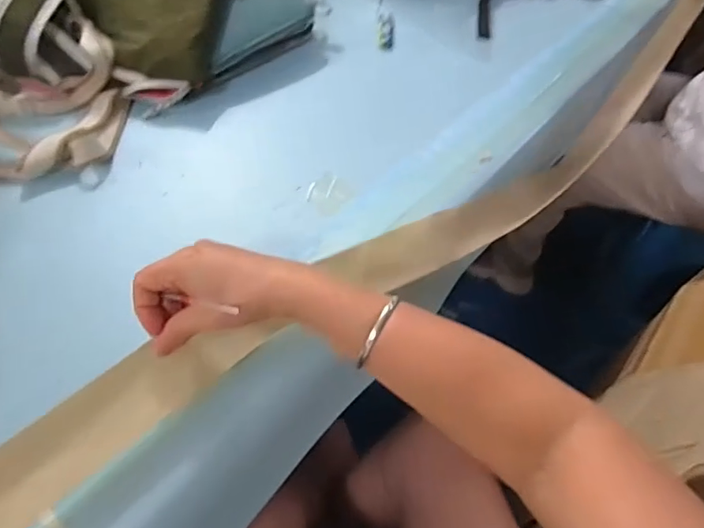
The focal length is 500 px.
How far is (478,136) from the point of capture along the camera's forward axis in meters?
0.65

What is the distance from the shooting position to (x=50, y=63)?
633 millimetres

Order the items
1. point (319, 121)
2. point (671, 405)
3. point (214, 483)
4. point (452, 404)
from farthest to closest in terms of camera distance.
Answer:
point (319, 121) → point (671, 405) → point (214, 483) → point (452, 404)

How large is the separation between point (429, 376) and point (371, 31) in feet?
2.10

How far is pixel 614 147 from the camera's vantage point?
0.89m

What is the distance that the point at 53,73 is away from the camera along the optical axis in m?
0.64

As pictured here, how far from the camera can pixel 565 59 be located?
29.19 inches

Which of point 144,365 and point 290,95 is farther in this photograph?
point 290,95

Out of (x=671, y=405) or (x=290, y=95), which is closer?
(x=671, y=405)

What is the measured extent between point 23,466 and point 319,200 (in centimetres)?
33.7

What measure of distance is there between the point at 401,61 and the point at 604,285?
32.36 inches

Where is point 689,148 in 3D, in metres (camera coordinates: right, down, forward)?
(0.606, -0.208, 0.840)

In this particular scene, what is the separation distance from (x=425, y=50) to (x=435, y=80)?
83 millimetres

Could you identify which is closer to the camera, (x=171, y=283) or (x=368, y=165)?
(x=171, y=283)

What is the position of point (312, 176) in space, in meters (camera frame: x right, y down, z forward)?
(-0.050, -0.115, 0.629)

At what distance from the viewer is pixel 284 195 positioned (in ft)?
2.01

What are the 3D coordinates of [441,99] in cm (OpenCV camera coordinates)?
(13.4, -24.7, 70.5)

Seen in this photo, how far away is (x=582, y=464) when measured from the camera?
0.953 ft

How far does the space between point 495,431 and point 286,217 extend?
1.176 feet

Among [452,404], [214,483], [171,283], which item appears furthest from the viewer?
[214,483]

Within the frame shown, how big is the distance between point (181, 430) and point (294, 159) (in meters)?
0.36

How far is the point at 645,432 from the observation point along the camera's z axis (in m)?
0.49

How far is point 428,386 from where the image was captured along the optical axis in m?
0.34
